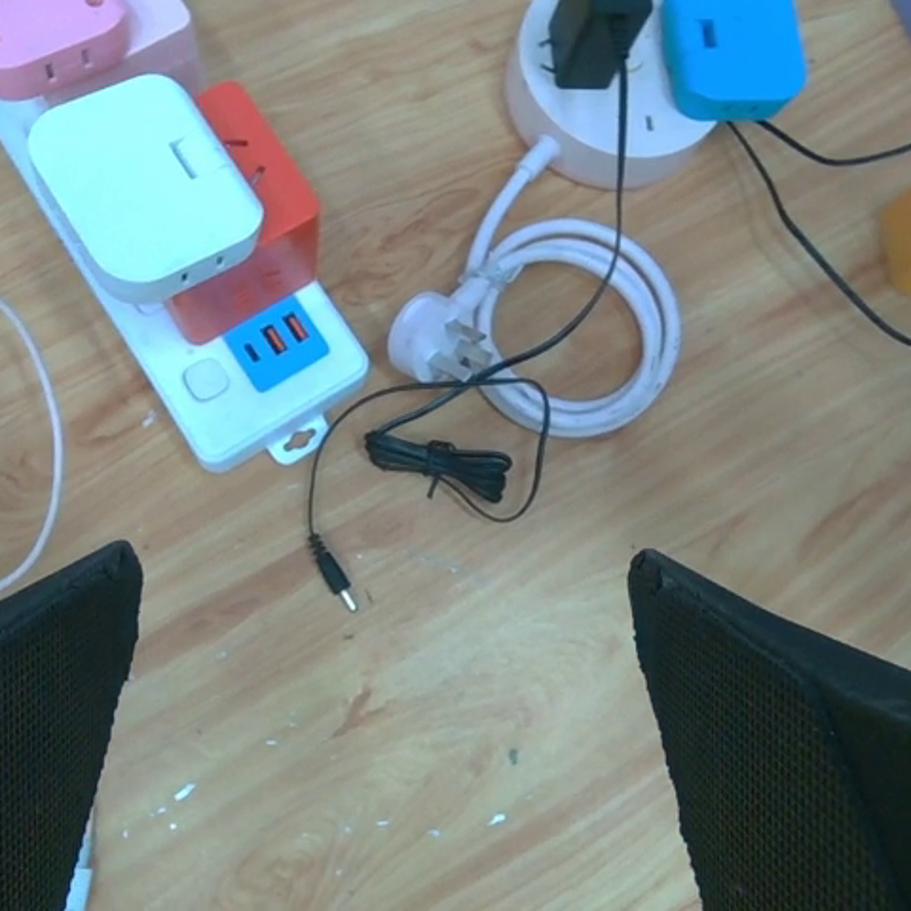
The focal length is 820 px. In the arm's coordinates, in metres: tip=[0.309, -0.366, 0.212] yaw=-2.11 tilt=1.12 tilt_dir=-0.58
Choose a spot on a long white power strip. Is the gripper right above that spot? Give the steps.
Long white power strip: at (238, 422)
Where the gripper would land: (342, 624)
Offset right in the image ≈ -0.045 m
Offset up in the image ≈ 0.075 m
Image right, in the arm's axes = (cos(yaw), sin(yaw)) = (cos(-2.11), sin(-2.11)) = (-0.513, -0.858)
Image up, in the arm's axes = (-sin(yaw), cos(yaw)) = (0.858, -0.513)
Move = offset right · image right + offset up · image up = -0.045 · (-0.513, -0.858) + 0.075 · (0.858, -0.513) = (0.087, 0.000) m
Target = tip + move = (0.309, -0.366) + (0.087, 0.000) = (0.396, -0.366) m
Distance to move = √(0.087² + 0.000²) = 0.087 m
Lined up (within 0.02 m)? 0.087 ≥ 0.02, so no
